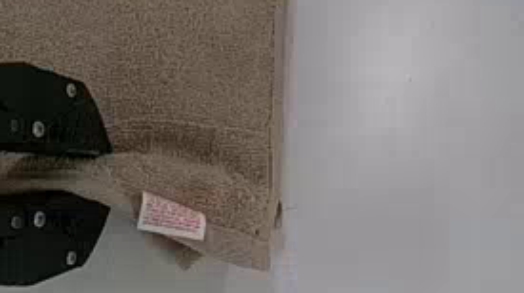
Tell me if the white label would slide into a 2.8 centimeters opening without touching the sides. (Y/N) -> Y
How long is the white label, measured along its longest visible side? -> Probably 2.9 centimeters.
